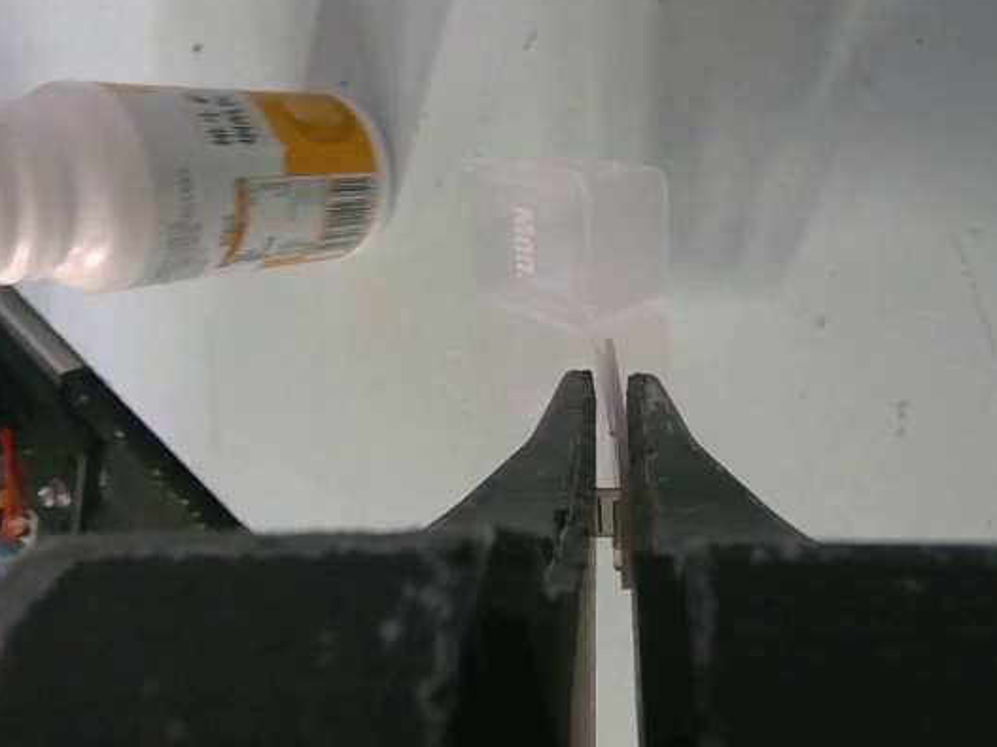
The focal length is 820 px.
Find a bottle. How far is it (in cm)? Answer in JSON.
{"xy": [108, 188], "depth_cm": 17.3}
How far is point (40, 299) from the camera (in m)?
0.38
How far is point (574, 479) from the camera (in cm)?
9.4
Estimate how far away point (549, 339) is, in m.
0.22
